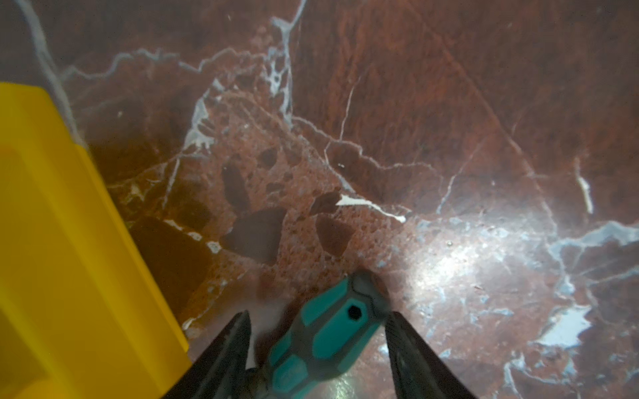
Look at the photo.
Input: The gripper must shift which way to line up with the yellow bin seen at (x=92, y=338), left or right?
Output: left
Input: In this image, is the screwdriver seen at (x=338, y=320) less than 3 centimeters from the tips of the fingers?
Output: yes
